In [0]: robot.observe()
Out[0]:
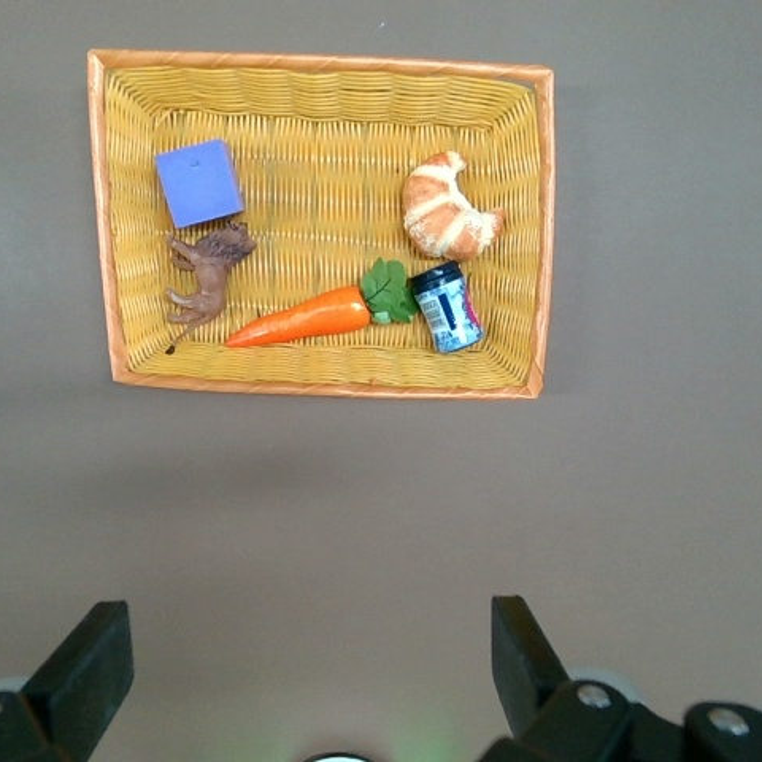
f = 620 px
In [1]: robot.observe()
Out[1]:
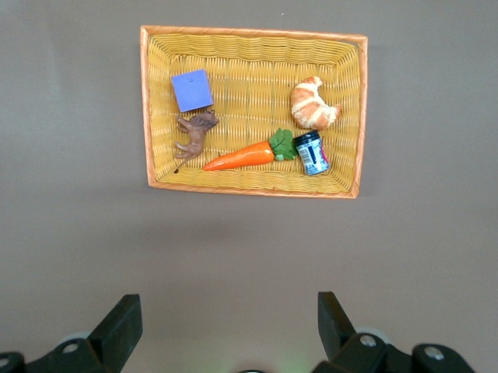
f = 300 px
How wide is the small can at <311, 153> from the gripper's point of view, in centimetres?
Approximately 4.3 centimeters
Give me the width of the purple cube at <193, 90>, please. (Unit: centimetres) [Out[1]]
Approximately 6.2 centimeters
